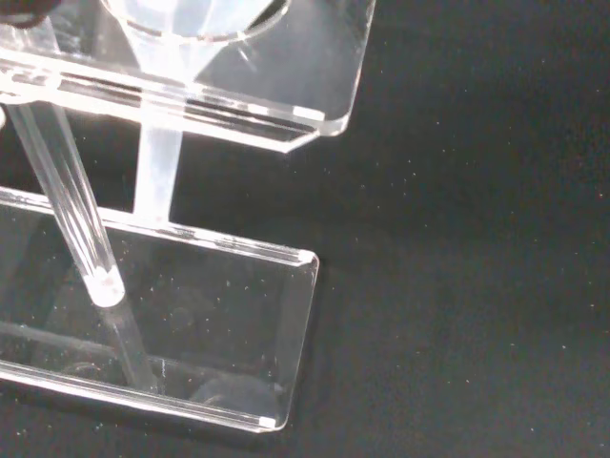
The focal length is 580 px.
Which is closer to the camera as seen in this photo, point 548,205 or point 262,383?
point 262,383

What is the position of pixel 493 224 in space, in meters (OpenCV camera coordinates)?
(0.111, -0.003, 0.350)

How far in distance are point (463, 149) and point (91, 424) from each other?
272 millimetres

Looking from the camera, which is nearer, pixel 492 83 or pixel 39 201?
pixel 39 201

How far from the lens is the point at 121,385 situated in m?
0.27

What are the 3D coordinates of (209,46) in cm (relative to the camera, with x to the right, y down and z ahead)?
(-2.2, -4.1, 12.9)

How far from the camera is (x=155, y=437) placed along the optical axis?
10.21 inches

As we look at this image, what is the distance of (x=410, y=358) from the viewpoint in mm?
294

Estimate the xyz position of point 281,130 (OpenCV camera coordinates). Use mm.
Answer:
(-5, -21, 122)

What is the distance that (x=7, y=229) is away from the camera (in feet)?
1.01

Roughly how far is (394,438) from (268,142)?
0.19 metres

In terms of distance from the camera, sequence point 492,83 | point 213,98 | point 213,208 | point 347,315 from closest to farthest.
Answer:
point 213,98, point 347,315, point 213,208, point 492,83

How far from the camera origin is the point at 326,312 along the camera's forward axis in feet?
1.00

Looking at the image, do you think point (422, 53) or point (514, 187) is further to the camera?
point (422, 53)

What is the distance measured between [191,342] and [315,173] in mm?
132

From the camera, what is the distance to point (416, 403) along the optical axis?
0.28 meters

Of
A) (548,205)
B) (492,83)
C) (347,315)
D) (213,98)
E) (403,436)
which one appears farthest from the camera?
(492,83)

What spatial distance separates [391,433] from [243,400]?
0.07 meters

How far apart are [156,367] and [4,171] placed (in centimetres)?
15.3

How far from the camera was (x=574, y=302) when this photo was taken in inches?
12.74

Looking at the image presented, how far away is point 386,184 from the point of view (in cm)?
35.9

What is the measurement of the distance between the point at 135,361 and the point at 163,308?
29mm

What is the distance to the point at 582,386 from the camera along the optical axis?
0.968 ft
